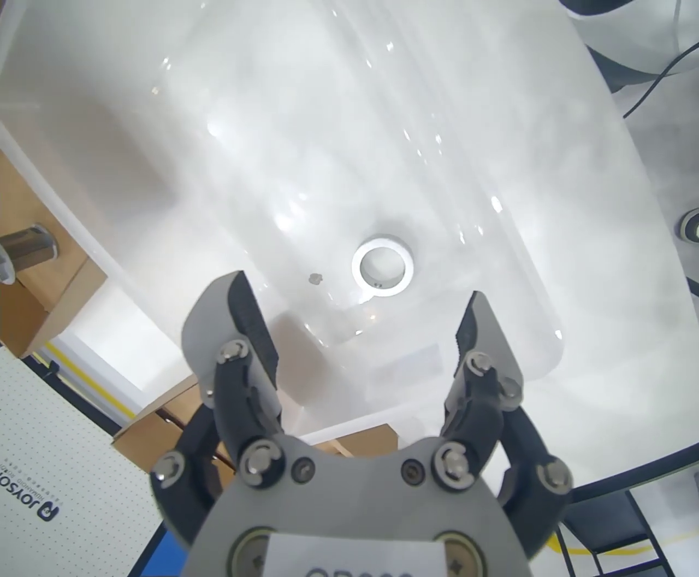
camera-nearest of the surface at (254, 344) and the surface at (562, 449) ... The surface at (254, 344).
the surface at (339, 361) observed depth ... 26.5 centimeters.
the surface at (614, 194) depth from viewpoint ... 16.6 centimeters.
line length the surface at (562, 449) to the surface at (614, 194) ... 29.2 centimeters.
distance camera to the surface at (82, 52) ... 16.3 centimeters.
straight-line distance the surface at (197, 233) to the surface at (578, 390) ... 39.0 centimeters.
range to the surface at (197, 233) ... 22.4 centimeters.
